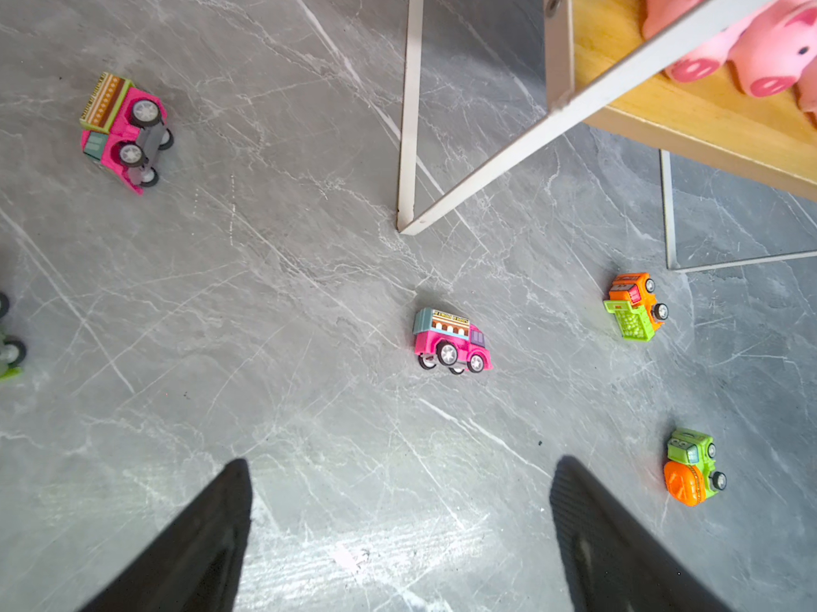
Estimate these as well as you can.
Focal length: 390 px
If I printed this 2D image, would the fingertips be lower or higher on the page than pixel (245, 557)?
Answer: higher
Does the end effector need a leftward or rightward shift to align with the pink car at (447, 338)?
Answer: right
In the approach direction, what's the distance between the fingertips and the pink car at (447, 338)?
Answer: approx. 5.5 inches
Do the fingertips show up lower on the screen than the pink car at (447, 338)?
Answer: yes
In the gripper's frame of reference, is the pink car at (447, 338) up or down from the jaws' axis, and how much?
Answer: down by 2.7 inches
